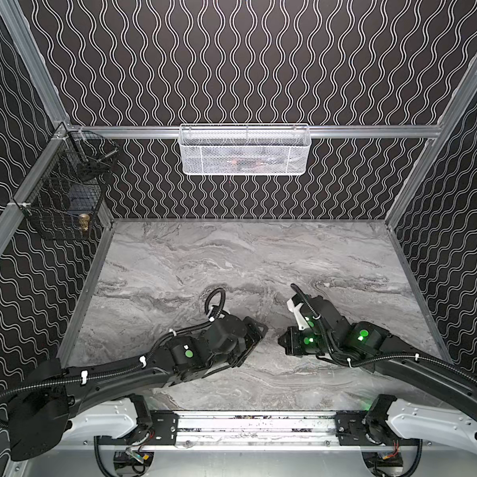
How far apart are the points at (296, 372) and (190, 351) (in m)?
0.413
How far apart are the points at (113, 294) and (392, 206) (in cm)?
112.0
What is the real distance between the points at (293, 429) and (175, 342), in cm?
42.8
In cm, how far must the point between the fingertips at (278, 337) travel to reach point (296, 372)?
14.7
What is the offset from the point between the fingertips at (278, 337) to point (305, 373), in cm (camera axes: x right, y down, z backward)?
8.6, 12.2, -6.0
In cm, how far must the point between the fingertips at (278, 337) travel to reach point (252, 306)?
20.2
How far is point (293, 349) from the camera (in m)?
0.680
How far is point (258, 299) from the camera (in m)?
0.997
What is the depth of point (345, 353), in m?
0.569
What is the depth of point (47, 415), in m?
0.403
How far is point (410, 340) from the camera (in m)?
0.913
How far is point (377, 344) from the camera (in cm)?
54.2
